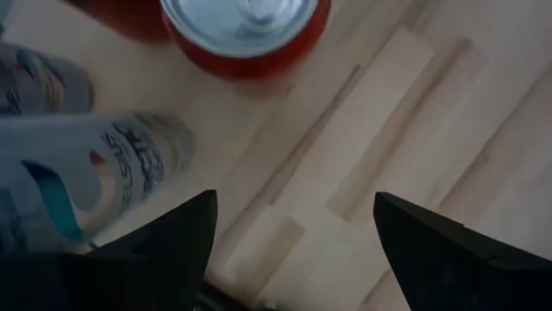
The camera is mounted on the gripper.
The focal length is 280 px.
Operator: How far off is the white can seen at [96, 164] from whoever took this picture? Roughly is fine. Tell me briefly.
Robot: About 12 centimeters.
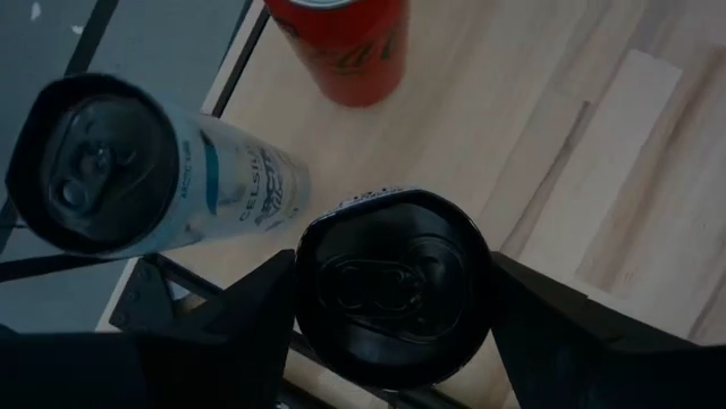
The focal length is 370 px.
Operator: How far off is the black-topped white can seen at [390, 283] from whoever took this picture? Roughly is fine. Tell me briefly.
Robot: About 10 centimeters.
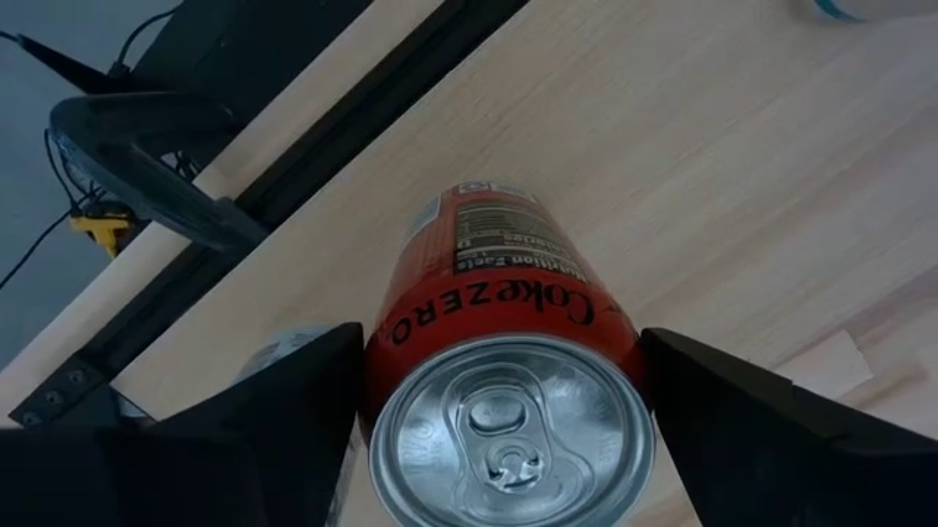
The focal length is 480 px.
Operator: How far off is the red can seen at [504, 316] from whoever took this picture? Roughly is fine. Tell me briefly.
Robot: About 9 centimeters.
